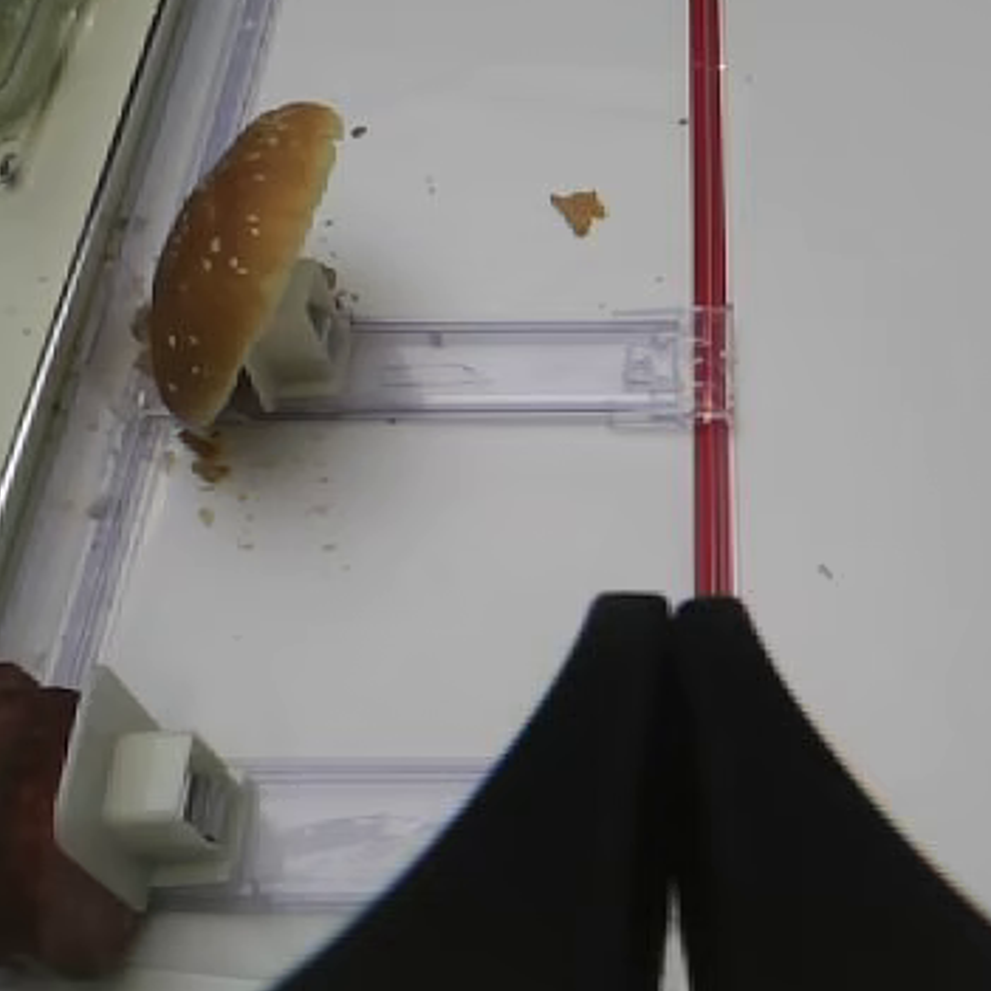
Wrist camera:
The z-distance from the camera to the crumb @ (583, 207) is 0.45 m.
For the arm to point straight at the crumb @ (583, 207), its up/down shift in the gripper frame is 0.06 m down.
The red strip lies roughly 0.25 m from the fingertips.
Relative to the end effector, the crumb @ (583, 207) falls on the left.
